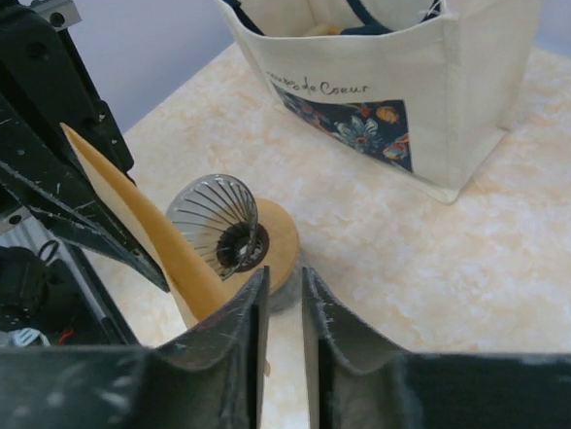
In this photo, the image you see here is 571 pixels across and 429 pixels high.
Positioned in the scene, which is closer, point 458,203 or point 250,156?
point 458,203

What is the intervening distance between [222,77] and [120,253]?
61.2 centimetres

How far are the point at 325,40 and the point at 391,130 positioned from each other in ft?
0.492

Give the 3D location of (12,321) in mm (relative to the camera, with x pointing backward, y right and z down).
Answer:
(-460, -330, 129)

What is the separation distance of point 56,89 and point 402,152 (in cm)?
38.2

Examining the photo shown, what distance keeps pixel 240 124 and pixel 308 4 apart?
213 millimetres

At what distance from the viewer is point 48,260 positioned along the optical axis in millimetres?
607

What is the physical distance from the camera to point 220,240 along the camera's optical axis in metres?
0.414

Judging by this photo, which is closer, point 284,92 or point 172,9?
point 284,92

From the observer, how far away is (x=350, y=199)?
1.715 feet

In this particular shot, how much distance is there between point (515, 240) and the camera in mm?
431

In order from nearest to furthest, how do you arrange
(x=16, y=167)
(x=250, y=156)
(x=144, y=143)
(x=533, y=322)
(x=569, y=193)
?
(x=16, y=167) → (x=533, y=322) → (x=569, y=193) → (x=250, y=156) → (x=144, y=143)

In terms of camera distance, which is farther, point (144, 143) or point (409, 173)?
point (144, 143)

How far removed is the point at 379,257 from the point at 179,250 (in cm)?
35.5

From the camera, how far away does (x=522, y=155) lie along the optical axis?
0.481 meters

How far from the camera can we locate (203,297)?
0.515ft

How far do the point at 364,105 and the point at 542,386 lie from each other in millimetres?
411

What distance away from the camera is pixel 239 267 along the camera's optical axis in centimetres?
38.7

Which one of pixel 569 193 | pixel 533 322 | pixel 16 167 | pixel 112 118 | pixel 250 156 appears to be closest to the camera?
pixel 16 167

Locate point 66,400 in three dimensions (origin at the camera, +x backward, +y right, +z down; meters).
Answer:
(-0.031, -0.018, 0.015)

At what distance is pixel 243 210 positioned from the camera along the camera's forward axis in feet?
1.259

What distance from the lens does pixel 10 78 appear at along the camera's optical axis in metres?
0.152

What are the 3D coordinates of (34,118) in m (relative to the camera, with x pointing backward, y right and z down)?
(-0.159, -0.103, -0.040)
